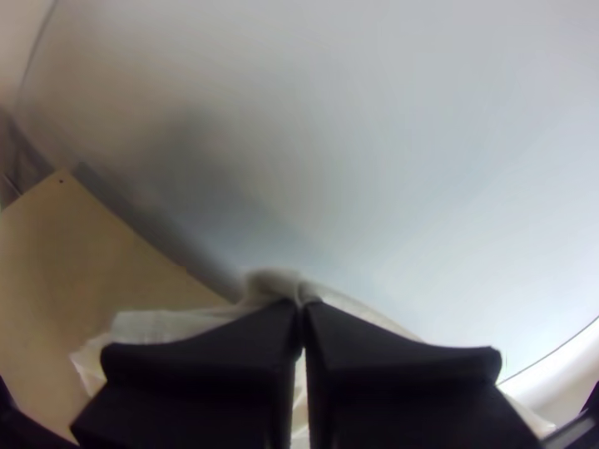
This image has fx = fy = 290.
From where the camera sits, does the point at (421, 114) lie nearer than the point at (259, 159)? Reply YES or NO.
YES
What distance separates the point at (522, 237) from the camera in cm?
46.4 centimetres
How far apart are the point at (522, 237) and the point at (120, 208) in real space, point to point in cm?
84.6 centimetres
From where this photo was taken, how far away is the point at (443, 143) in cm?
39.7 centimetres
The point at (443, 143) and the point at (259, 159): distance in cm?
29.2 centimetres
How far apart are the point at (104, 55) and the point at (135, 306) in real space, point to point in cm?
44.3 centimetres
